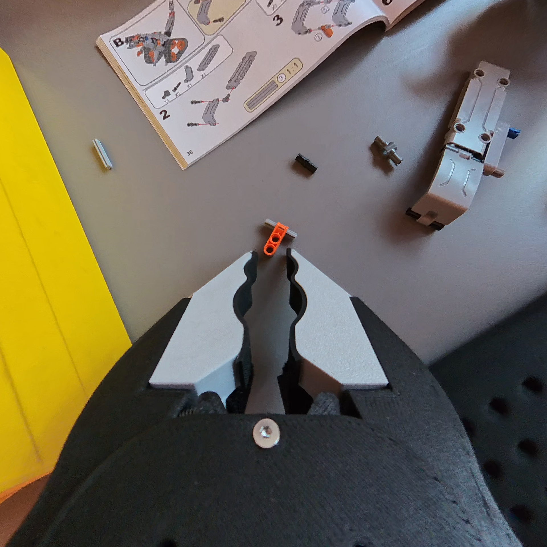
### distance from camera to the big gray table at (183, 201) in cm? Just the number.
16.3

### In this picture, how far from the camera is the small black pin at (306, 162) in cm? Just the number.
15.7

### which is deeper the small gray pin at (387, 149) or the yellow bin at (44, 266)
small gray pin

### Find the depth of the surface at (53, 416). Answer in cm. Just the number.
8.5

